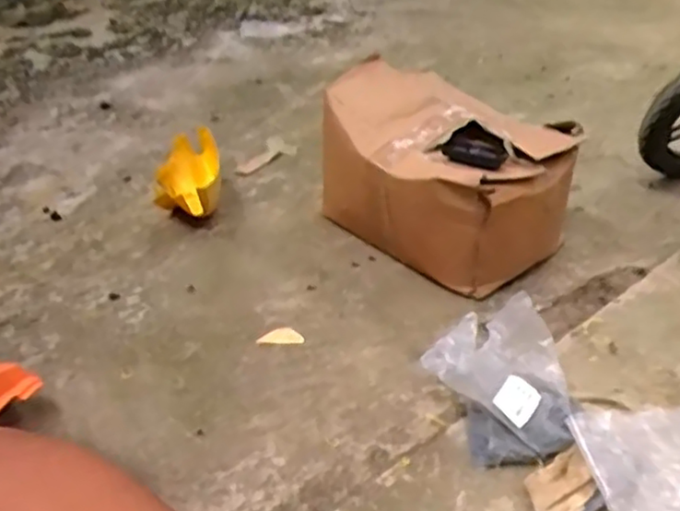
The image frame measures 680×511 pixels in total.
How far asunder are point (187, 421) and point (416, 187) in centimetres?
53.3

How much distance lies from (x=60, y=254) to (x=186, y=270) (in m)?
0.262

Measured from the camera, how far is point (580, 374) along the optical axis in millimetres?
1013

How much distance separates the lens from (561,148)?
118.7 cm

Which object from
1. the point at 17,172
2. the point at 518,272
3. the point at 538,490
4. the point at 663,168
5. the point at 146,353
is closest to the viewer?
the point at 538,490

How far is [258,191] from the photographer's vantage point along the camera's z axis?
1.595 m

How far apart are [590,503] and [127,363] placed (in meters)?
0.718

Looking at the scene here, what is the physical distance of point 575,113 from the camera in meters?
1.910

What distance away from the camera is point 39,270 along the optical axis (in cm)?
132.6

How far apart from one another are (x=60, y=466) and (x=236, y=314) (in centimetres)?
95.0

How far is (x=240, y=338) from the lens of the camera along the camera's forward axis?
1134 millimetres

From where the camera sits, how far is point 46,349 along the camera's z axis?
45.71 inches

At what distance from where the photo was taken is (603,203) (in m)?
1.464

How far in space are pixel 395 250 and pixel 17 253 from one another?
0.775 meters

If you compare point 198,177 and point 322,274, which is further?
point 198,177

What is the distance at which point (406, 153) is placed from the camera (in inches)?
46.40

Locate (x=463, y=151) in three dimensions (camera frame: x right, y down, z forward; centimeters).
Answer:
(20.7, -17.4, 114.1)

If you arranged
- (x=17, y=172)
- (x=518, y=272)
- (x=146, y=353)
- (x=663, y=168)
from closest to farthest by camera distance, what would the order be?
(x=146, y=353)
(x=518, y=272)
(x=663, y=168)
(x=17, y=172)

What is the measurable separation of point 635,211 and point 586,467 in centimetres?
75.1

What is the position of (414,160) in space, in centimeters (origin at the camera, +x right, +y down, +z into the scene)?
(12.6, -16.1, 115.9)

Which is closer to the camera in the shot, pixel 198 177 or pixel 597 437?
pixel 597 437

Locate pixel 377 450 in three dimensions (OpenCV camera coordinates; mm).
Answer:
(50, 262, 915)

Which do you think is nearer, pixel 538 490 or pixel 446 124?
pixel 538 490
